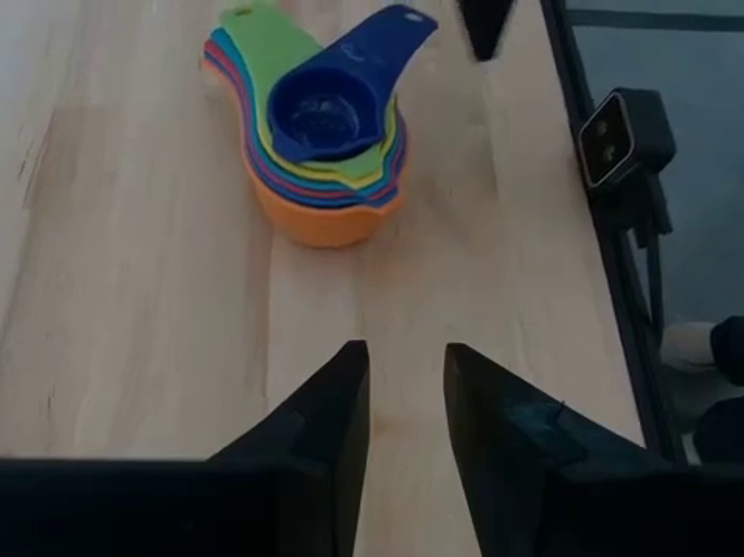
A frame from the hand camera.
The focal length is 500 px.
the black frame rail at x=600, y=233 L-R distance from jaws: 5.1in to the right
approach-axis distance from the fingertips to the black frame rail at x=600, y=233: 8.0in
